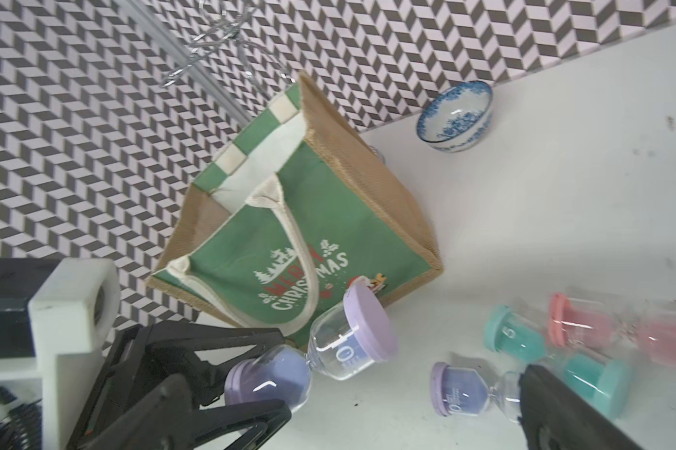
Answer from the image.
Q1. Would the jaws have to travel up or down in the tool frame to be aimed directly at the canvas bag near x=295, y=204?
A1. Down

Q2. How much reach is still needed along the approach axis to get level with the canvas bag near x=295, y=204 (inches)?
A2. 8.9 inches

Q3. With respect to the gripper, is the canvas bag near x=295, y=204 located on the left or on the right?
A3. Left

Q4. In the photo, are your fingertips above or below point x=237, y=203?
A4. Below

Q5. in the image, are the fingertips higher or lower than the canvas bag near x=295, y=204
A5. Lower

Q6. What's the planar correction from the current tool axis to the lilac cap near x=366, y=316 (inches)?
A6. Right by 0.7 inches, down by 2.1 inches

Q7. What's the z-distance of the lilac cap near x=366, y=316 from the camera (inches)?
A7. 7.6 inches

